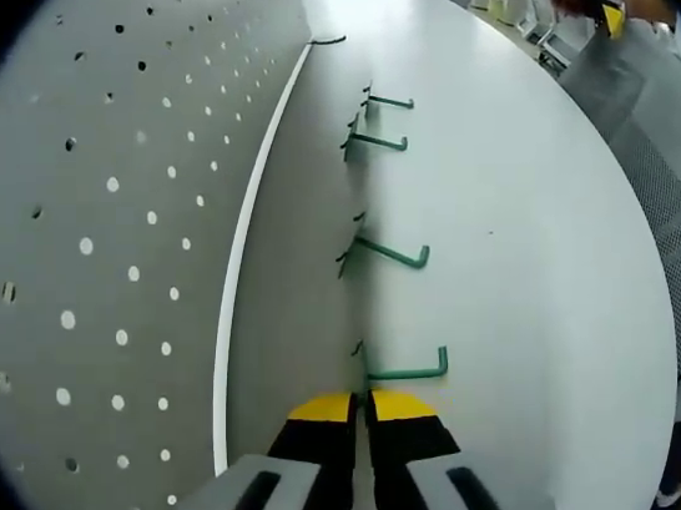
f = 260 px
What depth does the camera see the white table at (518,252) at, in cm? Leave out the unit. 13.2
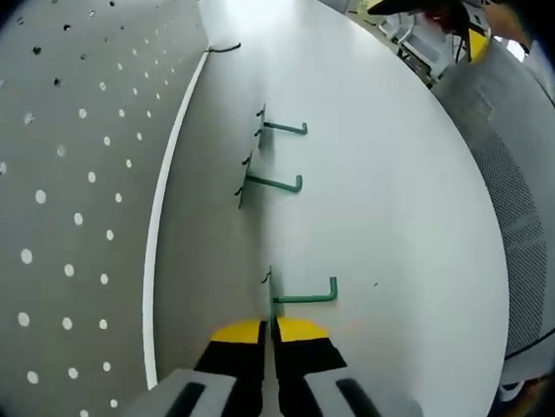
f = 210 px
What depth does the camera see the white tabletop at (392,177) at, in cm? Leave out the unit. 15.9
